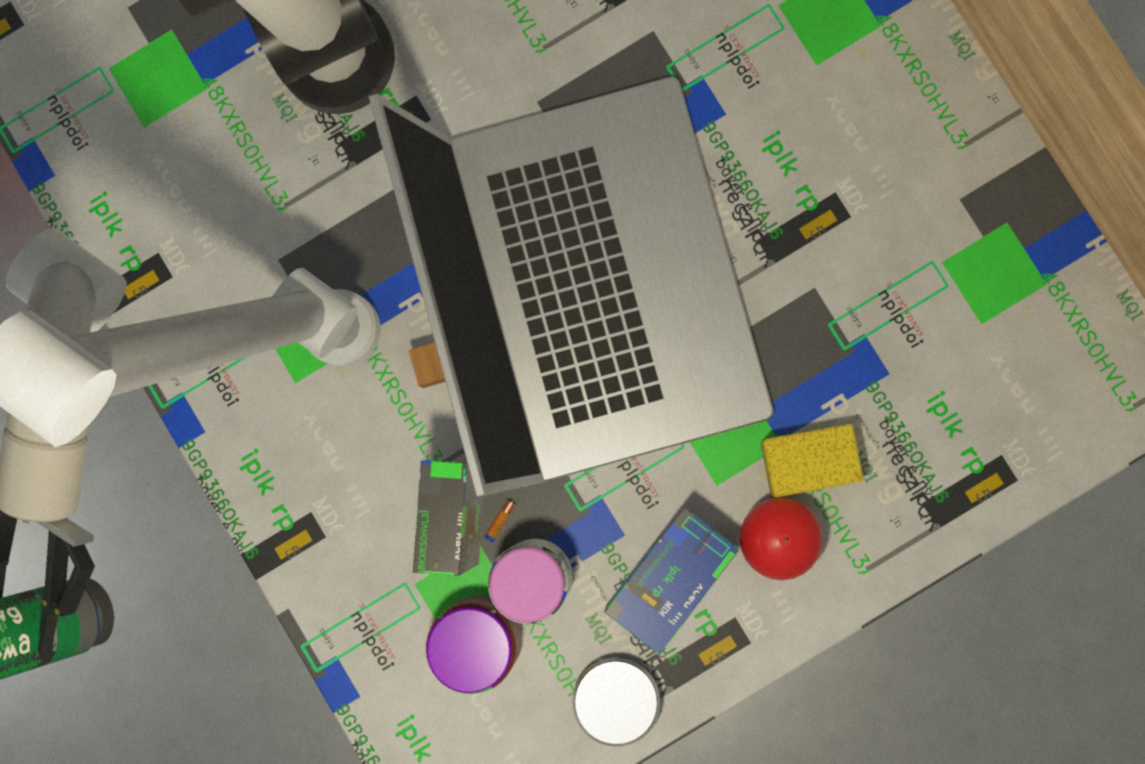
The distance from the camera to the jar at x=67, y=633 is one hundred sixteen centimetres.
In the comparison between the battery at x=500, y=521 and pixel x=395, y=174, the closer to the camera is pixel x=395, y=174.
Going straight from pixel x=719, y=244 to the battery at x=500, y=521 covers thirty-five centimetres.
In camera coordinates, the laptop at x=575, y=284 has a depth of one hundred forty-seven centimetres.
Measured point to point, the jar at x=67, y=633 and the laptop at x=575, y=284 are fifty-eight centimetres apart.
Along the camera's viewing axis, the can at x=615, y=700 is one hundred forty-two centimetres out.
In camera coordinates, pixel x=996, y=145 has a depth of one hundred forty-seven centimetres.
Along the camera's viewing axis, pixel x=1112, y=163 is one hundred thirty-five centimetres out.
